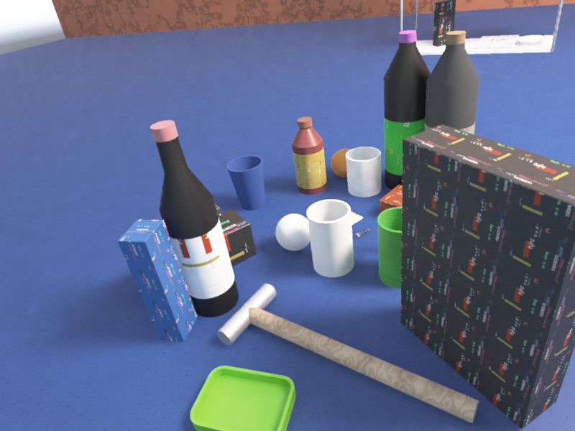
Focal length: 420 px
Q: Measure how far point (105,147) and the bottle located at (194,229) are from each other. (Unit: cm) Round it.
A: 99
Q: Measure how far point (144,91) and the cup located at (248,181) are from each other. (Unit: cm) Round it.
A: 139
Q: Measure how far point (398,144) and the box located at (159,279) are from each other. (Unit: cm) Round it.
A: 54
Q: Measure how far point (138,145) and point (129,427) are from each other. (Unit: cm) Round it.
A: 103
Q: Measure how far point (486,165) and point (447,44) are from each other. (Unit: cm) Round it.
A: 43
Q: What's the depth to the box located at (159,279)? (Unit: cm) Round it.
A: 55
